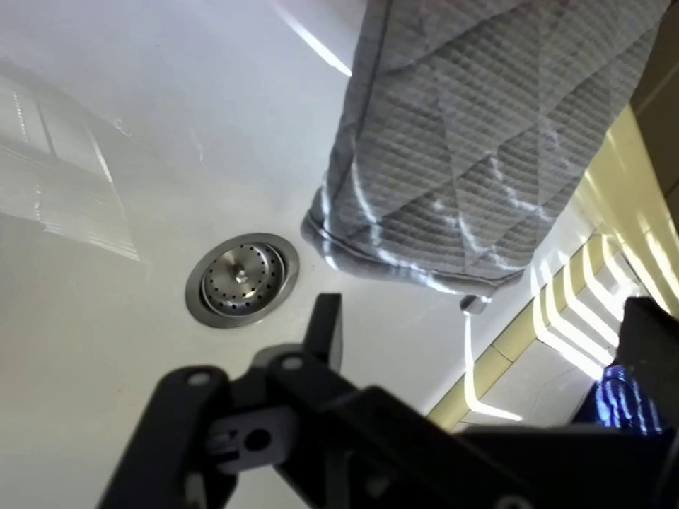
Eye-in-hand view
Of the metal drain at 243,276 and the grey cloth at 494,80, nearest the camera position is the grey cloth.
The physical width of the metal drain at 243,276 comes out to 11.0 cm.
